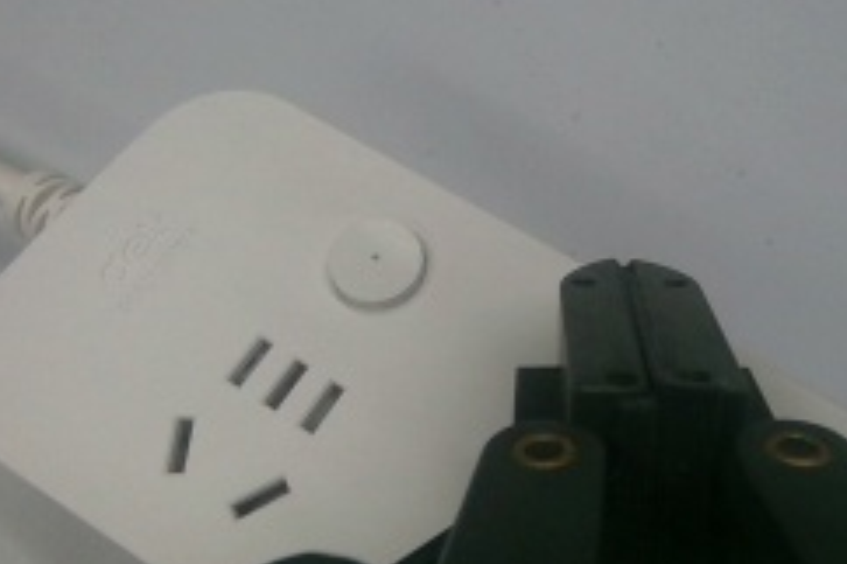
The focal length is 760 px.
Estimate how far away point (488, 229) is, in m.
0.12
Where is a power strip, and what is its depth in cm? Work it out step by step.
Location: (236, 355)
Endpoints: (126, 546), (380, 156)
Size in pixels = √((380 − 126)² + (546 − 156)²) = 465 px
Real size ≈ 6.5 cm
Distance = focal length × real size ÷ size in pixels = 760 × 6.5 ÷ 465 = 10.6 cm
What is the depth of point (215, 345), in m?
0.11
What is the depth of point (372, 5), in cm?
17.2
